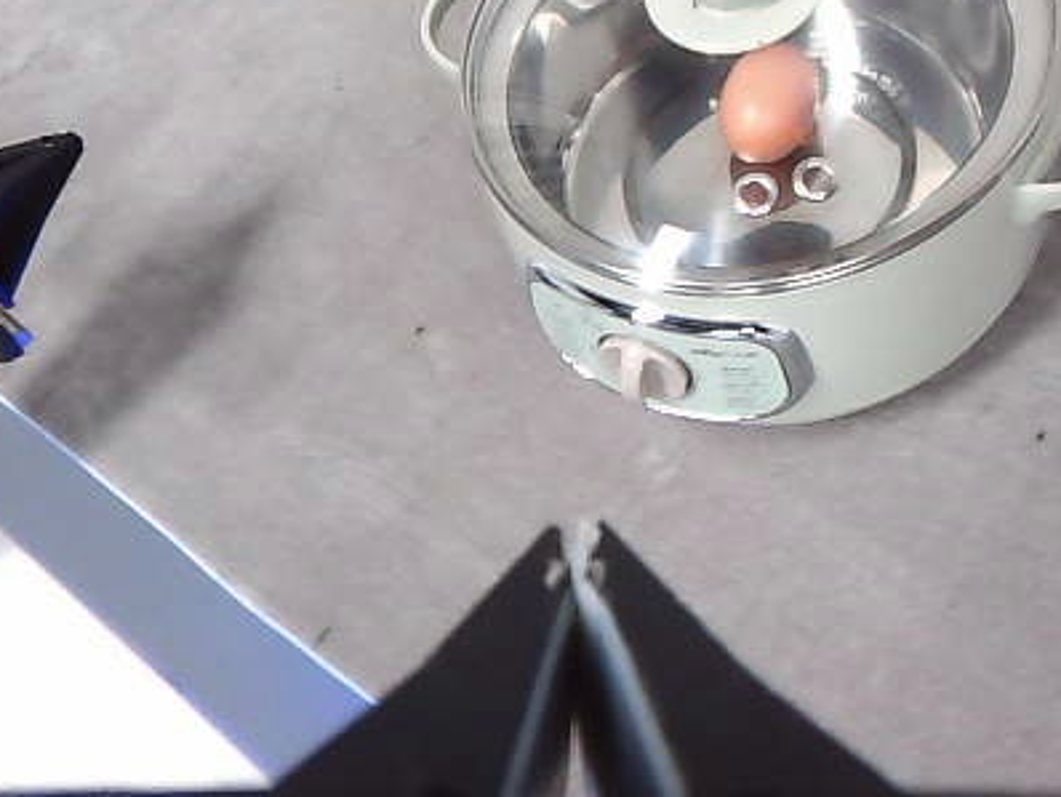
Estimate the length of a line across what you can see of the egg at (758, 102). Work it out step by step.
Real size ~ 4.3 cm
Edges: (718, 102), (817, 102)
Size in the image = 817 - 718 = 99 px
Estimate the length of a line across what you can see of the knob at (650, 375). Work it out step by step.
Real size ~ 3.8 cm
Edges: (598, 354), (687, 390)
Size in the image = sqrt((687 - 598)**2 + (390 - 354)**2) = 96 px
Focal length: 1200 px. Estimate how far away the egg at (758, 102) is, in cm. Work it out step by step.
Depth = focal length * real size / size in the image = 1200 * 4.3 / 99 = 52.1 cm
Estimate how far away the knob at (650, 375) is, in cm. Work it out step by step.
Depth = focal length * real size / size in the image = 1200 * 3.8 / 96 = 47.5 cm
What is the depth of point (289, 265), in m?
0.66
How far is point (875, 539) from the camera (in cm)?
51.3
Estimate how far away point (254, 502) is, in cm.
58.9
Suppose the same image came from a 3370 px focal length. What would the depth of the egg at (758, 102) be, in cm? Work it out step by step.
Depth = focal length * real size / size in the image = 3370 * 4.3 / 99 = 146.4 cm
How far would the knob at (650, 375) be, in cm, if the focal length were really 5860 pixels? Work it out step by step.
Depth = focal length * real size / size in the image = 5860 * 3.8 / 96 = 232.0 cm
